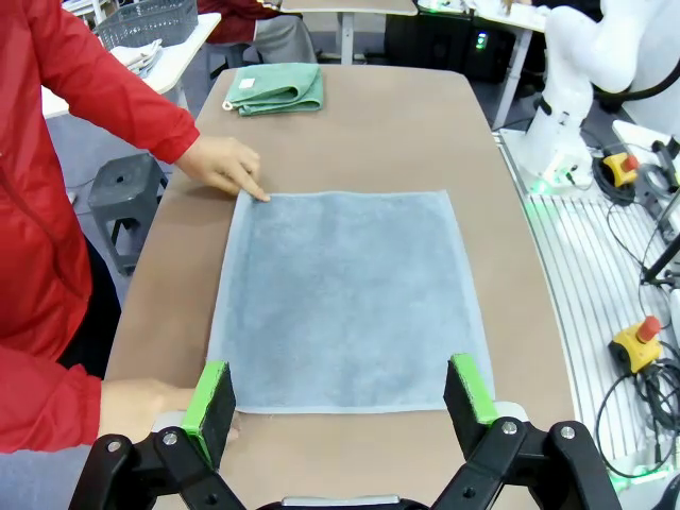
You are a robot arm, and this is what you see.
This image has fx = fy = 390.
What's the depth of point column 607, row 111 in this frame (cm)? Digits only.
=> 258.2
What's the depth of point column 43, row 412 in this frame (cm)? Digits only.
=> 26.1
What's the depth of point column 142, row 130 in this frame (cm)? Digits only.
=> 47.6
